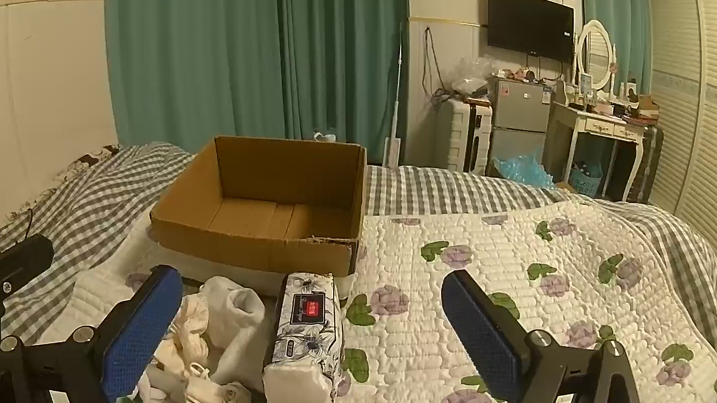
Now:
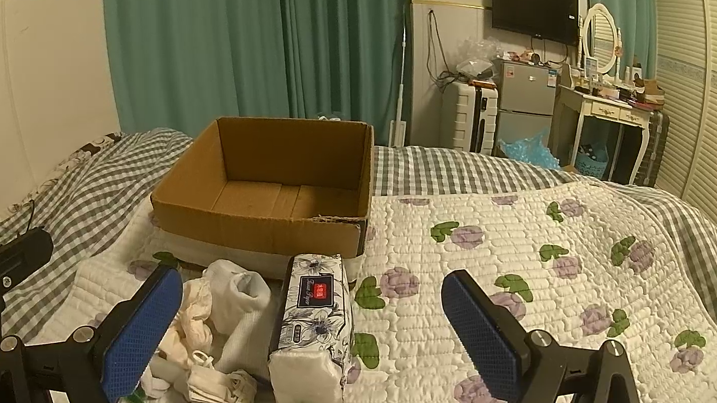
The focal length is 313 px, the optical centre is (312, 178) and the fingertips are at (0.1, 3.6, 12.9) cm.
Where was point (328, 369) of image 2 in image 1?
[319, 382]
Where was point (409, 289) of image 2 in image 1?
[399, 307]
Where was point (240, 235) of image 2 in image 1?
[236, 252]
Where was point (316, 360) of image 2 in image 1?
[308, 373]
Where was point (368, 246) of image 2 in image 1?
[359, 265]
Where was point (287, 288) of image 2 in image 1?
[281, 305]
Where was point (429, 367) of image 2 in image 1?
[416, 382]
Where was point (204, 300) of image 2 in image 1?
[201, 315]
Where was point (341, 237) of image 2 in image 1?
[333, 257]
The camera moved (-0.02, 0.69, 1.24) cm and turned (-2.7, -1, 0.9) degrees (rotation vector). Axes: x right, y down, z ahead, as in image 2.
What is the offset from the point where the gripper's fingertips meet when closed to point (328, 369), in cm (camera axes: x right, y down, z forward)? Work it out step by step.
Same point in image 1: (319, 382)
Lens distortion: too large to triangulate
Depth by eye ≈ 17.1 cm
Right of the camera ≈ 1.0 cm
Down from the camera ≈ 12.1 cm
Offset = (right, down, depth) − fingertips = (1.0, 12.1, 17.1) − (0.1, 3.6, 12.9) = (0.9, 8.5, 4.2) cm
Would closing now pinch that exact spot? no
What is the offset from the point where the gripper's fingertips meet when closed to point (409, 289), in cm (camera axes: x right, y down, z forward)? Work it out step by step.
Same point in image 1: (399, 307)
Lens distortion: small
Without the rotation = (399, 307) rotated by (2.7, 1, -0.9) degrees = (405, 289)
Disparity in x = 405 − 409 = -4 px, too small to triangulate
Depth by eye ≈ 30.9 cm
Right of the camera ≈ 10.4 cm
Down from the camera ≈ 11.9 cm
Offset = (right, down, depth) − fingertips = (10.4, 11.9, 30.9) − (0.1, 3.6, 12.9) = (10.3, 8.3, 18.0) cm
Would closing now pinch that exact spot? no
